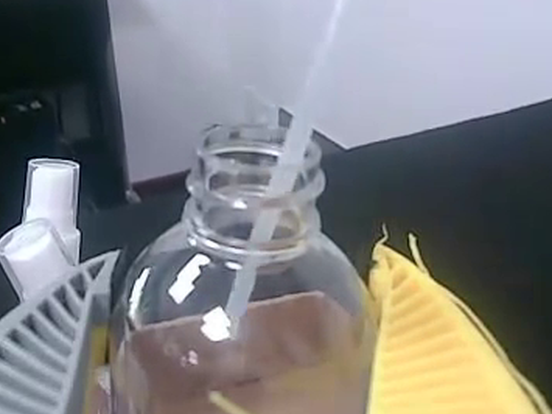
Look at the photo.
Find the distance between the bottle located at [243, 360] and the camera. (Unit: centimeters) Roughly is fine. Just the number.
11
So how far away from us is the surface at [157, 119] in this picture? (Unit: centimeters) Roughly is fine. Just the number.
175
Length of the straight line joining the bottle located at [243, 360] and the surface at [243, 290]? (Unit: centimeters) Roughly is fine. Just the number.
1
